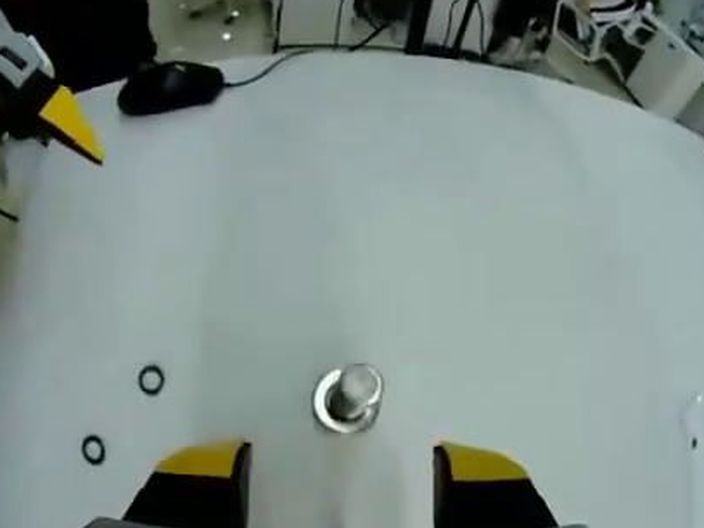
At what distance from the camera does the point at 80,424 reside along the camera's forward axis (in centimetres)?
16.3

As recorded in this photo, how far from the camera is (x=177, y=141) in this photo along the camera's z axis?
10.94 inches

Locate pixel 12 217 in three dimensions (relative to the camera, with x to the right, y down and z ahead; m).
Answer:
(-0.303, -0.050, 0.224)

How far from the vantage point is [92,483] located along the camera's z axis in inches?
5.78

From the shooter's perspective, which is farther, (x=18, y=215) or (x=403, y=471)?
(x=18, y=215)

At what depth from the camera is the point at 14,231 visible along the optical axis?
0.721ft

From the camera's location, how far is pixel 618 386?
0.702ft

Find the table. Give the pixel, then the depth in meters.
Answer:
(486, 212), 0.274 meters

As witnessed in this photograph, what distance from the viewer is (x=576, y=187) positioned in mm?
307

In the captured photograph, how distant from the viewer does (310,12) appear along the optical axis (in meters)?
1.481

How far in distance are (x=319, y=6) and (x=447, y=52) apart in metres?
0.644

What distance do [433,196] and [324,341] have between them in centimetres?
14.1

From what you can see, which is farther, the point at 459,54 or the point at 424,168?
the point at 459,54

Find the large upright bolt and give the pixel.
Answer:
[350,393]

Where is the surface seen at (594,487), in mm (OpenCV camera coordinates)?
(171, 147, 176)

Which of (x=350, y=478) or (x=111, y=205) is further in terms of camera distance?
(x=111, y=205)

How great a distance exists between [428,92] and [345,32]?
1604 mm

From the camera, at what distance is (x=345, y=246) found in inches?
9.56

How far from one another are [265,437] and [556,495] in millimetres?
188
